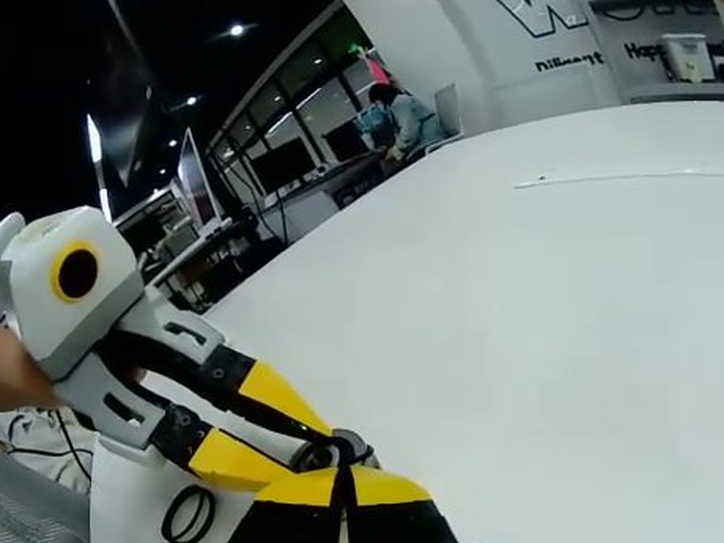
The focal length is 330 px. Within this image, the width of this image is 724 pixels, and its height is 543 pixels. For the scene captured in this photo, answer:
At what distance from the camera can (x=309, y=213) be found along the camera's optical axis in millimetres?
2138

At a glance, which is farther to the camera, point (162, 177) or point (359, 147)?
point (162, 177)

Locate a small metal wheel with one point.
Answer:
(343, 446)

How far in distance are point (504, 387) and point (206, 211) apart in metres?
0.768

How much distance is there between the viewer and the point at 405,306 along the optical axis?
258 mm

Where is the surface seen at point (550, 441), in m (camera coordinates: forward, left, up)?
(0.105, -0.077, -0.064)

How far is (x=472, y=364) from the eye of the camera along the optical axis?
168 mm

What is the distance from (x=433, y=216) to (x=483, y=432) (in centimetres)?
33.3

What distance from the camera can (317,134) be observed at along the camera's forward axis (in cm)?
366.1

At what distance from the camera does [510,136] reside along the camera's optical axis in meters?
0.720

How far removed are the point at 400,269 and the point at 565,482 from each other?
25.2 cm

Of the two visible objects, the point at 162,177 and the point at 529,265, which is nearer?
the point at 529,265

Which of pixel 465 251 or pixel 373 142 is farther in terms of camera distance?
pixel 373 142

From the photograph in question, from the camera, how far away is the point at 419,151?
1907mm

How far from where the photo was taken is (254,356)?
303 millimetres

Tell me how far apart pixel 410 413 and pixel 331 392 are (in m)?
0.063

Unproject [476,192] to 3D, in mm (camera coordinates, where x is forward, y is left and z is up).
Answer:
(432, -157, 110)

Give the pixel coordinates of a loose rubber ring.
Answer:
[188, 515]

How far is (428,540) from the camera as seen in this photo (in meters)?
0.055
